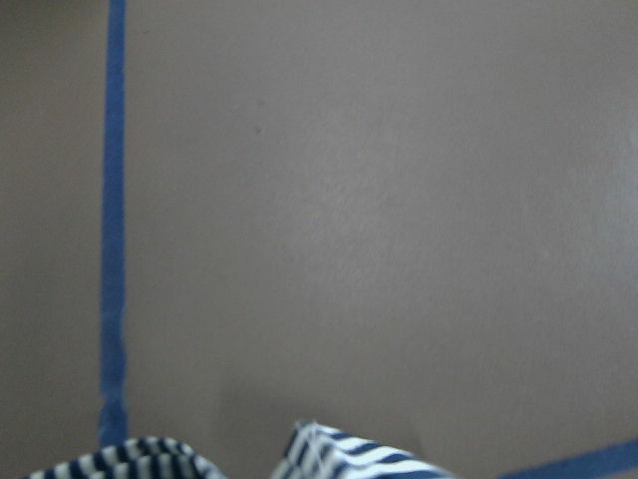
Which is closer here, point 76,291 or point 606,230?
point 76,291

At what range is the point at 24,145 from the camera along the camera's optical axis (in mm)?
231

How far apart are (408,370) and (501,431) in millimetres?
43

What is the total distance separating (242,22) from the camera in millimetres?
297

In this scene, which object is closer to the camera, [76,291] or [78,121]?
[76,291]

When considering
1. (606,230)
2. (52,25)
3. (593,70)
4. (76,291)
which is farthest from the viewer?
(593,70)

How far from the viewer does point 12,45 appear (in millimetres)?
265

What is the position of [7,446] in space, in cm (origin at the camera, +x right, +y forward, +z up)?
(-11.2, 16.5, -7.5)

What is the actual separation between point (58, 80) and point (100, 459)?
20.1 cm

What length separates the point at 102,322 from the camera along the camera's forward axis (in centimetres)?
19.1

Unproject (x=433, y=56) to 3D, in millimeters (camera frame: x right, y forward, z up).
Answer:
(74, 300, 118)

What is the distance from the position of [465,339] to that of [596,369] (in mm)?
60

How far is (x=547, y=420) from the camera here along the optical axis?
0.626 ft

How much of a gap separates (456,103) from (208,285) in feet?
0.60

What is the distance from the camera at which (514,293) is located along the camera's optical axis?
0.22 metres

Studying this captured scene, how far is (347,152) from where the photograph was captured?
0.25m

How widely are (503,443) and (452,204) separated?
115 millimetres

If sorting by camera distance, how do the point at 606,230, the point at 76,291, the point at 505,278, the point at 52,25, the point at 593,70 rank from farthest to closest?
the point at 593,70 > the point at 52,25 > the point at 606,230 > the point at 505,278 > the point at 76,291

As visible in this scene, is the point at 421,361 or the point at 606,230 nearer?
the point at 421,361

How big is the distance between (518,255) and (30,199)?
0.24 m

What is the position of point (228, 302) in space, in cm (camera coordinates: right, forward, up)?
(-4.0, 20.2, -2.8)

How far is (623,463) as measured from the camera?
185 millimetres

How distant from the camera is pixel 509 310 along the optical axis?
8.43 inches
